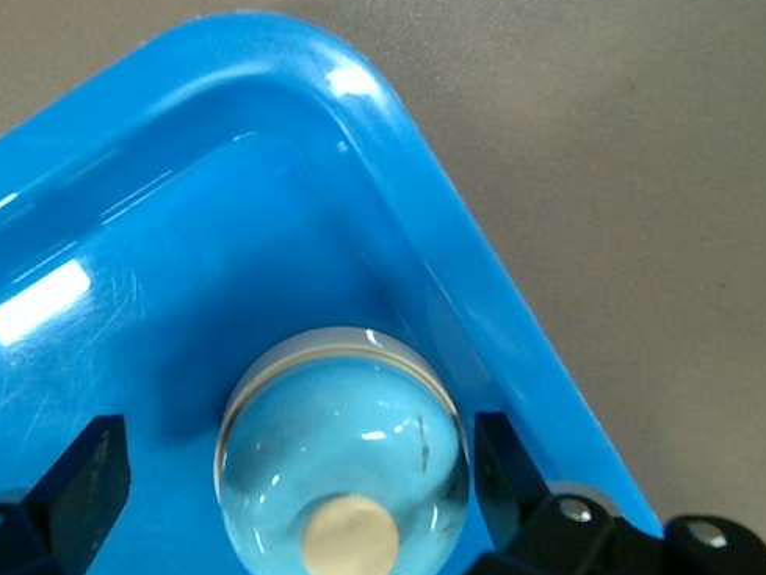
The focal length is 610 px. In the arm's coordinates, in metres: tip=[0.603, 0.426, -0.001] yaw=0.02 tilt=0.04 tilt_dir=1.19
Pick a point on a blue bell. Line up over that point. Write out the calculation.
Blue bell: pixel (345, 445)
Where the gripper would land: (300, 425)
Error right in the image ≈ 0.011 m
Error up in the image ≈ 0.012 m, ignoring height (the point only appears below the landing spot because of the viewpoint)
Image right, in the arm's axes = (cos(yaw), sin(yaw)) = (cos(0.02), sin(0.02)) = (1.000, 0.020)
Image up, in the arm's axes = (-sin(yaw), cos(yaw)) = (-0.020, 1.000)
Move = error right × image right + error up × image up = 0.011 × (1.000, 0.020) + 0.012 × (-0.020, 1.000) = (0.011, 0.012) m
Target = tip + move = (0.603, 0.426) + (0.011, 0.012) = (0.614, 0.438) m
Length of the move = √(0.011² + 0.012²) = 0.016 m
Lined up to begin with (within 0.02 m)? 0.016 < 0.02, so yes
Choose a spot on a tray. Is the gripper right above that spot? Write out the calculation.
Tray: pixel (494, 281)
Where the gripper would land: (300, 425)
Error right in the image ≈ 0.044 m
Error up in the image ≈ 0.045 m
Image right, in the arm's axes = (cos(yaw), sin(yaw)) = (cos(0.02), sin(0.02)) = (1.000, 0.020)
Image up, in the arm's axes = (-sin(yaw), cos(yaw)) = (-0.020, 1.000)
Move = error right × image right + error up × image up = 0.044 × (1.000, 0.020) + 0.045 × (-0.020, 1.000) = (0.043, 0.046) m
Target = tip + move = (0.603, 0.426) + (0.043, 0.046) = (0.646, 0.472) m
Length of the move = √(0.043² + 0.046²) = 0.063 m
Lined up (within 0.02 m)? 0.063 ≥ 0.02, so no
